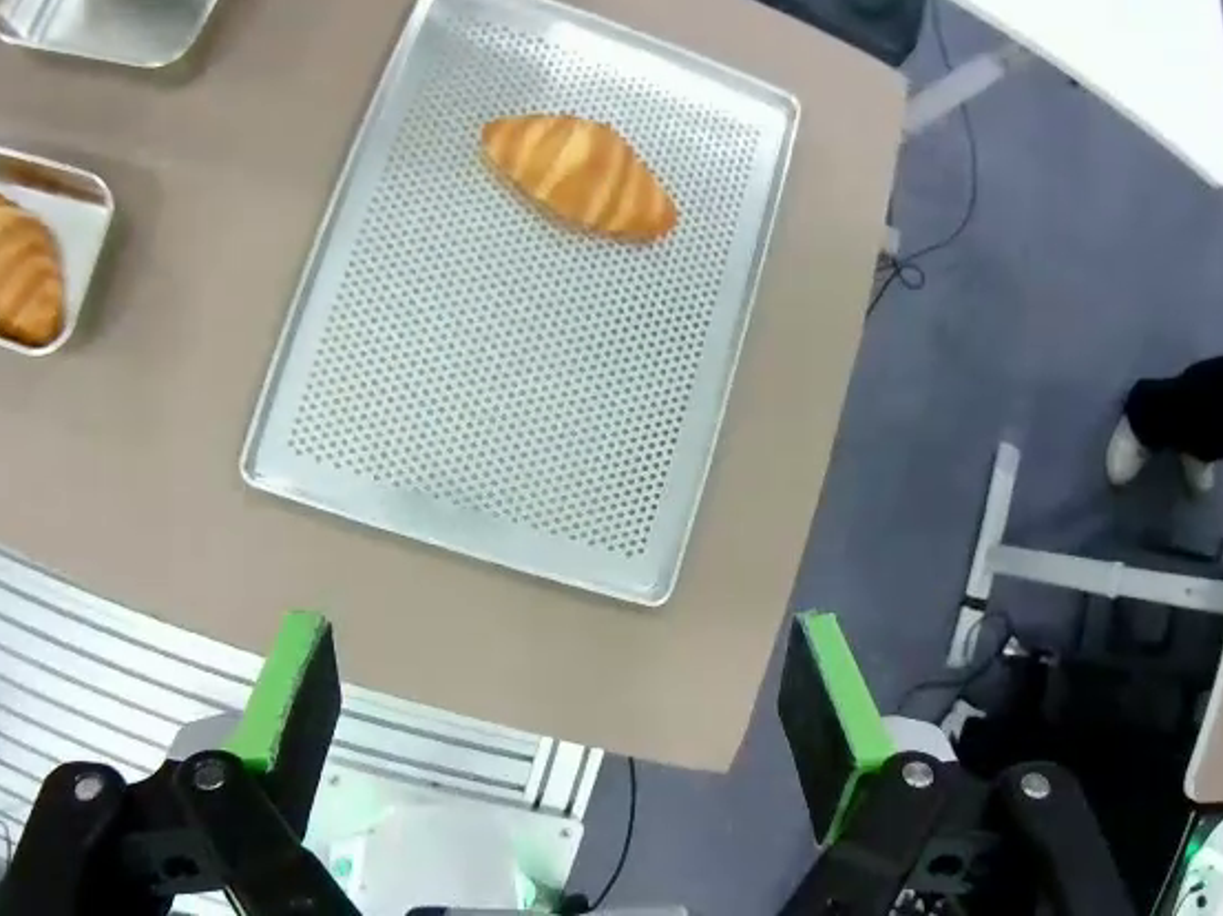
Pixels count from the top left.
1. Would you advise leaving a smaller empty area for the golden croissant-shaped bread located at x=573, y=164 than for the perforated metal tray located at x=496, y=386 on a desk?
yes
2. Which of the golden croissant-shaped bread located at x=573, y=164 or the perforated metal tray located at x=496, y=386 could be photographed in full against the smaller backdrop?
the golden croissant-shaped bread
